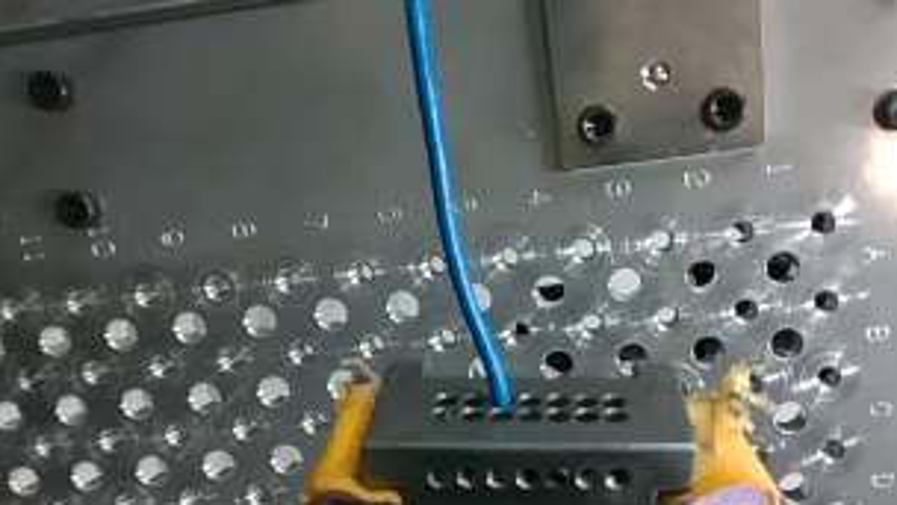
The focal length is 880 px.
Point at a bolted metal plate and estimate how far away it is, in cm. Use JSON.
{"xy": [656, 63], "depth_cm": 21.5}
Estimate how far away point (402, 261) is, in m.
0.24
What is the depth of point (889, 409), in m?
0.23
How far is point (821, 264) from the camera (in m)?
0.23
